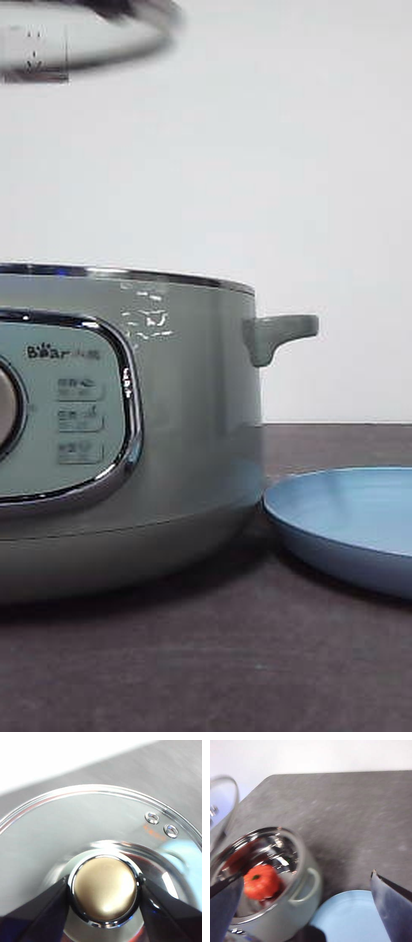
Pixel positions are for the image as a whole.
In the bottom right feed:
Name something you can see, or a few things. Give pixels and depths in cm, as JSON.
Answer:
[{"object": "orange-red pumpkin", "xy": [261, 881], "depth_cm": 39.7}, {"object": "steamer", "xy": [302, 910], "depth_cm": 35.7}, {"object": "blue plate", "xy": [350, 919], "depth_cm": 39.0}]

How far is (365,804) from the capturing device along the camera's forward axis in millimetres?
608

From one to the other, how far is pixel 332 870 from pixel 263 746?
0.740 meters

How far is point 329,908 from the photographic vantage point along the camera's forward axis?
0.406 meters

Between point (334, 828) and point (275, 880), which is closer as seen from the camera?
point (275, 880)

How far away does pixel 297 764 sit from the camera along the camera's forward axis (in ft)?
2.938

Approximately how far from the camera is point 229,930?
32.7 centimetres

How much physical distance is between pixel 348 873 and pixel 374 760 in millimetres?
461

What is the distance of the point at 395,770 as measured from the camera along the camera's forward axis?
677 millimetres

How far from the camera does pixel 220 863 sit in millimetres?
455

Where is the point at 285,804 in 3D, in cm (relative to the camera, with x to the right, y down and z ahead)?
(-10.7, -15.3, 78.4)

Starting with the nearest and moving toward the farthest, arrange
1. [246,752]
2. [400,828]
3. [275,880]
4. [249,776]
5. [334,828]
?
[275,880] < [400,828] < [334,828] < [246,752] < [249,776]

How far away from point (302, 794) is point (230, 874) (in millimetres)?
452

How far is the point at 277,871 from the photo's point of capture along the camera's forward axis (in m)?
0.516

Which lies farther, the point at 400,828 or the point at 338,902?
the point at 400,828

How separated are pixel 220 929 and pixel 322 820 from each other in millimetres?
545

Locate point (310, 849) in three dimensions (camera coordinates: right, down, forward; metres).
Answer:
(-0.001, 0.024, 0.559)

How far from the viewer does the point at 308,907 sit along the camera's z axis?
1.210ft
